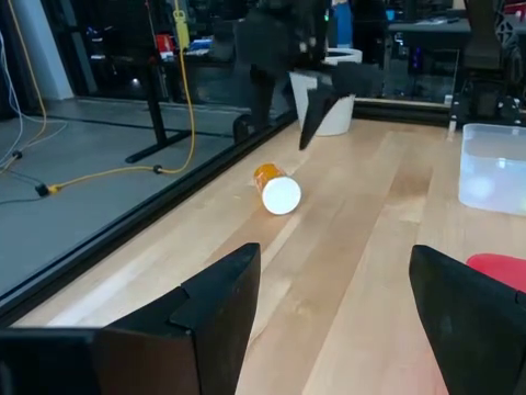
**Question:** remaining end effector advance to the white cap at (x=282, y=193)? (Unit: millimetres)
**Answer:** Around 289 millimetres

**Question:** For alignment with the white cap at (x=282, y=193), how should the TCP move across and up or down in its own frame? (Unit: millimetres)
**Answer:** Left by 38 millimetres, down by 75 millimetres

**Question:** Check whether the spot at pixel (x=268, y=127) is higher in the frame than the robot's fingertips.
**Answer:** Yes

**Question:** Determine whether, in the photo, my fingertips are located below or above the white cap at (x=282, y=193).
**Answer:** Below

